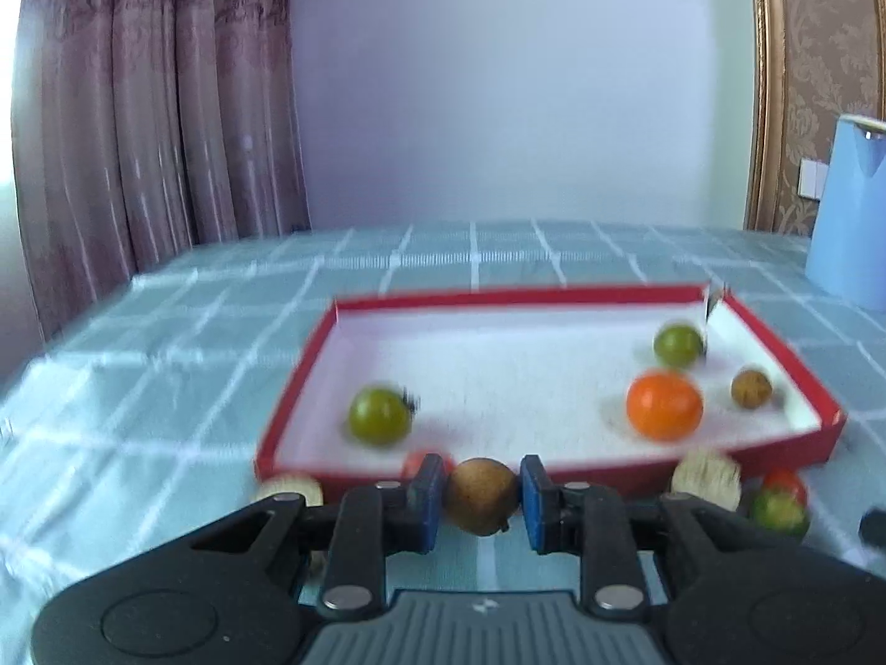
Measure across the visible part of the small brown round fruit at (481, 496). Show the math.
Physical size ≈ 2.3 cm
Opposite edges: (471, 533), (493, 459)
Size in pixels = √((493 − 471)² + (533 − 459)²) = 77 px
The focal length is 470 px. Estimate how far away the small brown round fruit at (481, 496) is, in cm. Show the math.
Depth = focal length × physical size ÷ size in pixels = 470 × 2.3 ÷ 77 = 14.0 cm
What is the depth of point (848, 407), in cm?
26.2
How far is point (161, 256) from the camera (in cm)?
75.5
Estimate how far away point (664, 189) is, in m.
1.05
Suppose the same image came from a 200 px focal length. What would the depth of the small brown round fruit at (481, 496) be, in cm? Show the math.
Depth = focal length × physical size ÷ size in pixels = 200 × 2.3 ÷ 77 = 6.0 cm
